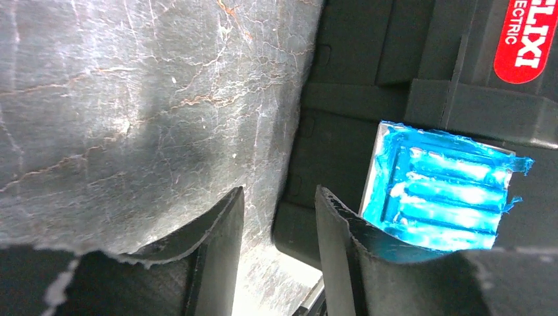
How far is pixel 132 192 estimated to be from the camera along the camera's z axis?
0.369ft

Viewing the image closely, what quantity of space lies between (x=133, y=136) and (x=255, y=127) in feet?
0.29

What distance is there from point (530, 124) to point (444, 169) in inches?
2.09

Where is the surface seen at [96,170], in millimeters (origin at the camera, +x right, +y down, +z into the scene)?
(-65, 4, 98)

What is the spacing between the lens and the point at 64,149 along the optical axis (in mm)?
87

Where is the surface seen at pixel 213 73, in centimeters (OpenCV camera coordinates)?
(-3.4, -4.2, 13.8)

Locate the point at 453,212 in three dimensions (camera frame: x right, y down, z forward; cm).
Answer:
(9.7, 3.0, 16.1)

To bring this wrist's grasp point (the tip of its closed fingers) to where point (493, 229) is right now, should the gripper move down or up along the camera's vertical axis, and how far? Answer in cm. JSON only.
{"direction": "down", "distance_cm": 2.2}

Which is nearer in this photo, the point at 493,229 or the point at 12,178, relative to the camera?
the point at 12,178

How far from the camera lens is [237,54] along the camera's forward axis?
0.15 meters

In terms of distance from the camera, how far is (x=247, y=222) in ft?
0.67

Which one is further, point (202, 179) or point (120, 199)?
point (202, 179)

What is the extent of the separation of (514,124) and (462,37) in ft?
0.20

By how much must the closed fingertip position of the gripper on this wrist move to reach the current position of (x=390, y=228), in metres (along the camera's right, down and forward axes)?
(0.062, 0.021, 0.011)

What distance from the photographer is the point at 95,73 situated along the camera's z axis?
9.0 centimetres

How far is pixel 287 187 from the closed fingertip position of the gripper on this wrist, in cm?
9.9

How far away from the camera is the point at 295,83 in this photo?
0.22 meters

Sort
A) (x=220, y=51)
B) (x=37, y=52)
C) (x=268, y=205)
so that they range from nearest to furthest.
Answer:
1. (x=37, y=52)
2. (x=220, y=51)
3. (x=268, y=205)

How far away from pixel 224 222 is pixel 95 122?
0.178 ft

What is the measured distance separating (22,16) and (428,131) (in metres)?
0.17

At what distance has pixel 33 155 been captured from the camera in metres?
0.08

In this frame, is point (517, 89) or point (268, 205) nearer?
point (517, 89)

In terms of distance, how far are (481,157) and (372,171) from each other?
0.06m

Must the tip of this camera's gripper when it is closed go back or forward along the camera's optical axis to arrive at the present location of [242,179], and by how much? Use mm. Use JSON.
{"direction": "forward", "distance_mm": 35}

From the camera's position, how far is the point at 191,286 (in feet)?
0.20

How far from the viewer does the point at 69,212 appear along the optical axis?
3.66 inches

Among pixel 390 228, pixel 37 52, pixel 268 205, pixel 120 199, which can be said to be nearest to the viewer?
pixel 37 52
